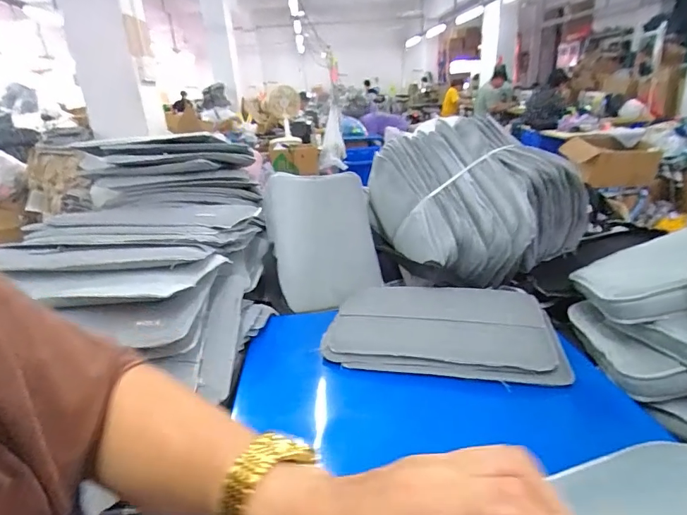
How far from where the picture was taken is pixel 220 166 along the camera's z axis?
104.6cm

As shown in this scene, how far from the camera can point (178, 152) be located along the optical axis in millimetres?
1031

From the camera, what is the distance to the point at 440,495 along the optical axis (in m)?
0.181

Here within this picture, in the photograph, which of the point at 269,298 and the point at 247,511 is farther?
the point at 269,298

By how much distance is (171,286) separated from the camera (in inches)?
23.72

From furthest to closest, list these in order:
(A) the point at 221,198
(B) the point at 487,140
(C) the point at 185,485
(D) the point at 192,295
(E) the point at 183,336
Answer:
1. (A) the point at 221,198
2. (B) the point at 487,140
3. (D) the point at 192,295
4. (E) the point at 183,336
5. (C) the point at 185,485

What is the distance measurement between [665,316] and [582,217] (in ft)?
1.268

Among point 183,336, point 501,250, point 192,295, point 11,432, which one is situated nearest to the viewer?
point 11,432

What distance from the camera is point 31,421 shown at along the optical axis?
22.3cm

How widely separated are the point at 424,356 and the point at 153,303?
41.4 cm

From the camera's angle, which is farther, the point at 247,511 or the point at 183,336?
the point at 183,336

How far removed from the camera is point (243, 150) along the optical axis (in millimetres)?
1058

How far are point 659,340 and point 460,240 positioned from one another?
0.385 meters

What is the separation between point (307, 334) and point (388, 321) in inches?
6.17

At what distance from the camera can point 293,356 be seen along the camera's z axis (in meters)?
0.722

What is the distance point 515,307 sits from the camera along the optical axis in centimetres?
73.7

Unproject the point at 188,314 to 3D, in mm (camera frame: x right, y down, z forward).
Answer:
(-221, 81, 594)

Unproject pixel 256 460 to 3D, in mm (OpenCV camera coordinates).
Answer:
(-53, 123, 253)

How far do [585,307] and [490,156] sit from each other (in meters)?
0.356

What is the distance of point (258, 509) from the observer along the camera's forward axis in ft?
0.753

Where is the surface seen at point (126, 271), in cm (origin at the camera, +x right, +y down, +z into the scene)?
(-32.4, 2.1, 62.2)

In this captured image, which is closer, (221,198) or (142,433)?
(142,433)

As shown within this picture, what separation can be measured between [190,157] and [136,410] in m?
0.808
